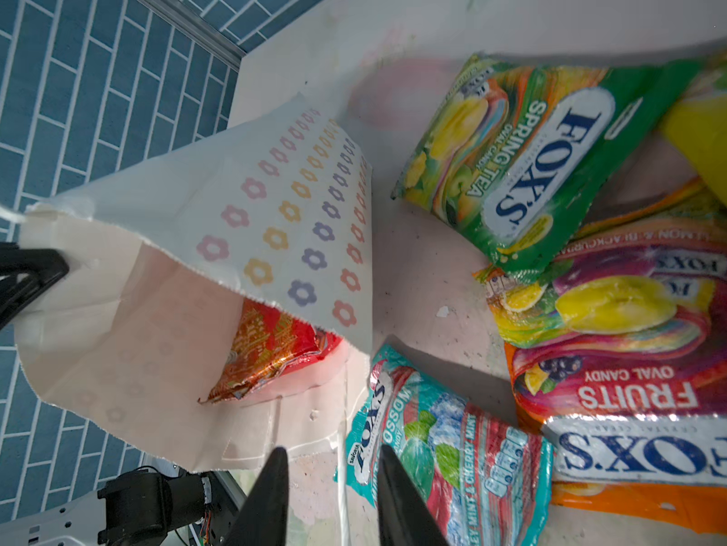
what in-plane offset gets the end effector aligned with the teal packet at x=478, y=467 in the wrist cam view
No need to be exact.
right by 4 inches; down by 4 inches
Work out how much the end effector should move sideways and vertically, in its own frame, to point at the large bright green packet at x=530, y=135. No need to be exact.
right by 6 inches; up by 3 inches
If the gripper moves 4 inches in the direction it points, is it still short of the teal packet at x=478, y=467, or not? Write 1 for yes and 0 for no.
0
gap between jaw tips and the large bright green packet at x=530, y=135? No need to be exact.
10 inches
